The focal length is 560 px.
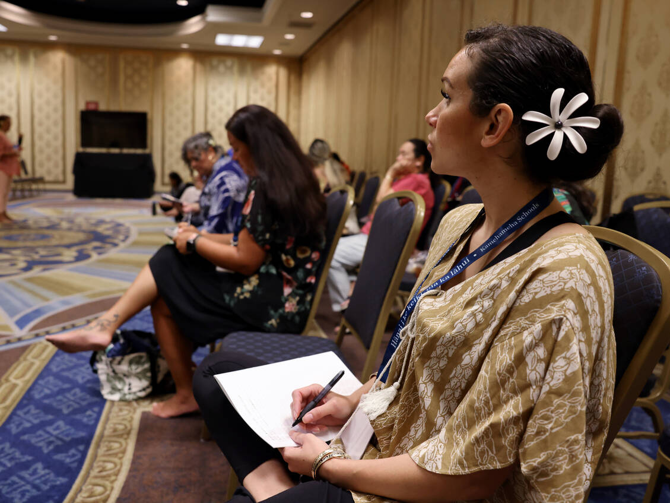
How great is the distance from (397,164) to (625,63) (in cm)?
150

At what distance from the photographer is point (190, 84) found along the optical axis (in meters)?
12.9

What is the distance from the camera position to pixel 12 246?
5864 millimetres

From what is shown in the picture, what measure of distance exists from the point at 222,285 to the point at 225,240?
13.0 inches

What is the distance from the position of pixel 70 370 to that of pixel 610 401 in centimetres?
260

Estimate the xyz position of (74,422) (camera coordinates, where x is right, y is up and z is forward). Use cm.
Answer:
(-101, -67, 220)

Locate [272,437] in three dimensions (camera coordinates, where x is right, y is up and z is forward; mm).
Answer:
(-112, -334, 1009)

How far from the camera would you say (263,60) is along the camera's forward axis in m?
13.0

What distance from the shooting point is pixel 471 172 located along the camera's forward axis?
914 millimetres

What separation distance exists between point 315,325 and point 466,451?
2777 mm

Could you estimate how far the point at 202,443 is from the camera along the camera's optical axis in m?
2.07

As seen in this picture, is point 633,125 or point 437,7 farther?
point 437,7

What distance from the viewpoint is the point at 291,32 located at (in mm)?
10151

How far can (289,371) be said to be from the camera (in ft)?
4.05

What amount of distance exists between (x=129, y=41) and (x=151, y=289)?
38.1 feet

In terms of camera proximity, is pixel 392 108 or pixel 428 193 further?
pixel 392 108

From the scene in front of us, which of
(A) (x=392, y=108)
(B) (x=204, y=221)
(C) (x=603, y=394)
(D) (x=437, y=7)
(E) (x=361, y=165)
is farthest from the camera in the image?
(E) (x=361, y=165)

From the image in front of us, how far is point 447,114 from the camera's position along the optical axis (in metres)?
0.90

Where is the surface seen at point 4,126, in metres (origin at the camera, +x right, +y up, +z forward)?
(-4.55, 1.72, 7.77)

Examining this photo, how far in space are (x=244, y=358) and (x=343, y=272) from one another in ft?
6.75

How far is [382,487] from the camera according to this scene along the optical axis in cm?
83

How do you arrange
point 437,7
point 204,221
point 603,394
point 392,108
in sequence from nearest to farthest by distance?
point 603,394, point 204,221, point 437,7, point 392,108

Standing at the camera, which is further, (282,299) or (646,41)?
(646,41)
